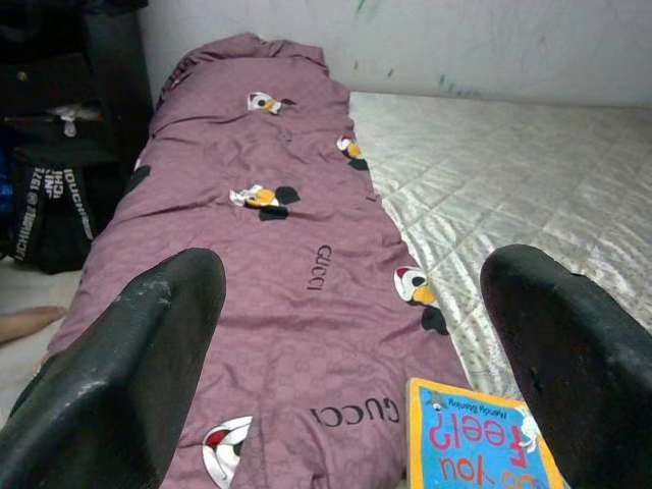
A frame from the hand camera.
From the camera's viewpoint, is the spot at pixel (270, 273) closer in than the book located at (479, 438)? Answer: No.
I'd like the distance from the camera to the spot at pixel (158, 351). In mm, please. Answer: Close to 66 millimeters.
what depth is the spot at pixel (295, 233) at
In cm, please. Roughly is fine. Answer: Its depth is about 68 centimeters.
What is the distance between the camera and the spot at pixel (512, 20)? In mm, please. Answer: The camera is 1297 millimeters from the spot at pixel (512, 20).
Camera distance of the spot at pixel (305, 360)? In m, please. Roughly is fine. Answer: The depth is 0.45 meters.
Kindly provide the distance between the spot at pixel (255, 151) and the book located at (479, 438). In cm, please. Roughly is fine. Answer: My estimate is 68 centimeters.
